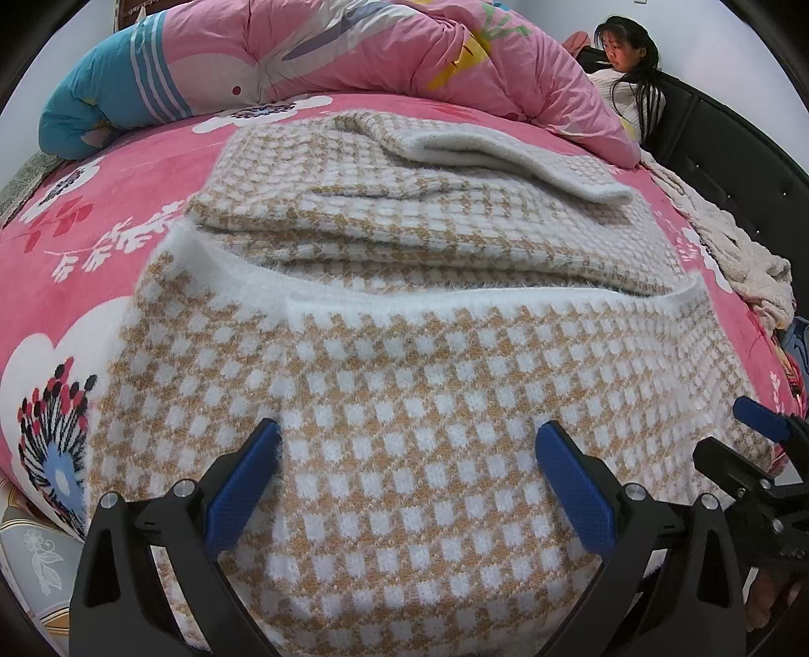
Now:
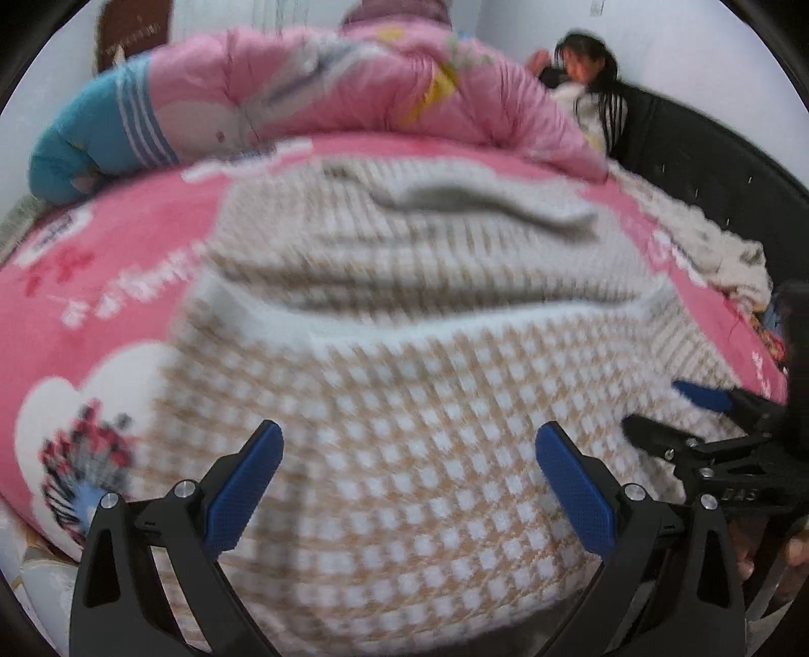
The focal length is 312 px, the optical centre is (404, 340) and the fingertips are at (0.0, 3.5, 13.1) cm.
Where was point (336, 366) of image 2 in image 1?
[312, 337]
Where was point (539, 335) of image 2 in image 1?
[557, 321]
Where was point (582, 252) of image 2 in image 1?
[611, 235]
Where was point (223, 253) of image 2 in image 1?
[206, 202]
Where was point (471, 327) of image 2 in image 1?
[477, 303]
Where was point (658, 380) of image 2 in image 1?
[682, 388]
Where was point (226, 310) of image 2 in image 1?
[198, 265]
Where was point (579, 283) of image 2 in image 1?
[608, 266]
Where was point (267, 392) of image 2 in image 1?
[233, 362]
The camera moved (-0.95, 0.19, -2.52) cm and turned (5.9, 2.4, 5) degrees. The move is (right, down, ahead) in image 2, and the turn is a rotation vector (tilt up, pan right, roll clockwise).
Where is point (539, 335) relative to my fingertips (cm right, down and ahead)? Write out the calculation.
Same point in image 1: (557, 321)
Lens distortion: small
Without the rotation = (557, 321) rotated by (-5.9, -2.4, -5) degrees = (540, 341)
Parallax in y = 341 − 335 = 6 px, too small to triangulate
Estimated depth ≈ 15.5 cm
Right of the camera ≈ 7.2 cm
Down from the camera ≈ -0.3 cm
From the fingertips = (right, down, depth) − fingertips = (7.2, -0.3, 15.5) − (0.0, 3.5, 13.1) = (7.2, -3.8, 2.4) cm
Between the fingers? no
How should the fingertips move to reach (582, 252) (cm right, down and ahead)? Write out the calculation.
Same point in image 1: (611, 235)
Lens distortion: too large to triangulate
Estimated depth ≈ 23.2 cm
Right of the camera ≈ 15.5 cm
Down from the camera ≈ -7.7 cm
From the fingertips = (right, down, depth) − fingertips = (15.5, -7.7, 23.2) − (0.0, 3.5, 13.1) = (15.5, -11.2, 10.1) cm
Between the fingers? no
